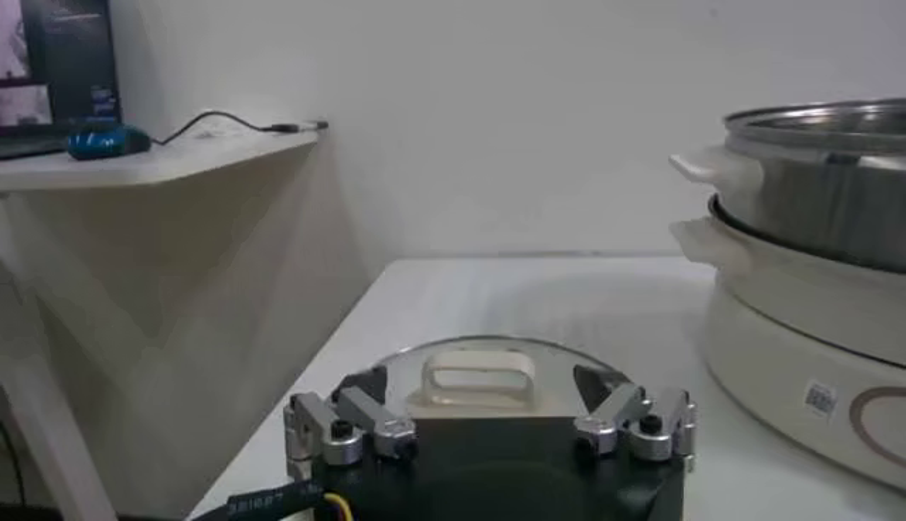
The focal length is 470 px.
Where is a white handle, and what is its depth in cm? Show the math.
Location: (715, 167)
Opposite edges: (684, 154), (760, 186)
Span in pixels = √((760 - 684)² + (186 - 154)²) = 82 px
Real span ≈ 6.2 cm
Depth = focal length × real span / span in pixels = 470 × 6.2 / 82 = 35.5 cm
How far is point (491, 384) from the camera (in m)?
0.339
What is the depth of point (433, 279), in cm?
66.3
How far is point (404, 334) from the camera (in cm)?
51.6
